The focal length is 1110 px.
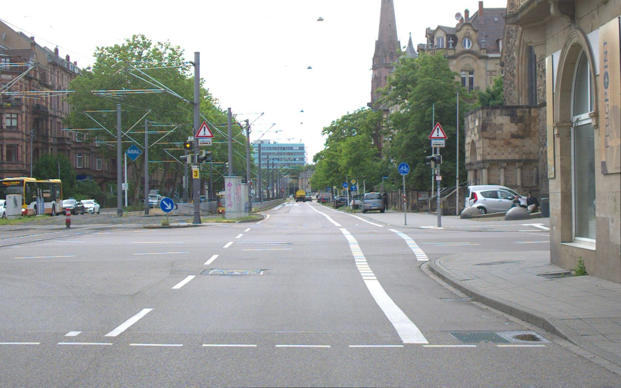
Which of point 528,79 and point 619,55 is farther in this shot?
point 528,79

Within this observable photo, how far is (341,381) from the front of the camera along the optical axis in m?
8.80

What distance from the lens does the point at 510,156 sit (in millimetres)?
70376

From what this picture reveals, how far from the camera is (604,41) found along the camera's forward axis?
56.1 ft

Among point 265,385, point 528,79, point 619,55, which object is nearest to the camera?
point 265,385

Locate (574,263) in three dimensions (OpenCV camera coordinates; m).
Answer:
(4.62, 1.27, 19.21)

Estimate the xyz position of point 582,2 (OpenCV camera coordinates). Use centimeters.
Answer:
(451, -306, 1822)

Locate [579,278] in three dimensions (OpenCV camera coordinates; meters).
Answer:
(4.29, 1.39, 17.53)

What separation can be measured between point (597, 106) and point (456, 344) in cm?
846

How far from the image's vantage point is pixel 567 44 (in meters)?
19.5

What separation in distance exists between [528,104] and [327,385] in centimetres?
7070

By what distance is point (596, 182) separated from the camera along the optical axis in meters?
19.5

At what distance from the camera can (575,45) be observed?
18.9m

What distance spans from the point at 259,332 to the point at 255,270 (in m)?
9.96

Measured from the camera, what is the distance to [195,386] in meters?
8.47

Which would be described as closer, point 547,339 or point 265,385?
point 265,385

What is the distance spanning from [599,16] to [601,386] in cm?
1002

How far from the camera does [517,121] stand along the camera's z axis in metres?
70.4

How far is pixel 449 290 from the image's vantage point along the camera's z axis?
18.2 m

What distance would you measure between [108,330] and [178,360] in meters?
2.45

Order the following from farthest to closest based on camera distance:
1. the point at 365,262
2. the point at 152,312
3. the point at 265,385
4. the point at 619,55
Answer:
the point at 365,262 → the point at 619,55 → the point at 152,312 → the point at 265,385

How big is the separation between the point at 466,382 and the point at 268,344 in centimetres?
279

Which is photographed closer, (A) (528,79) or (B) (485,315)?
(B) (485,315)
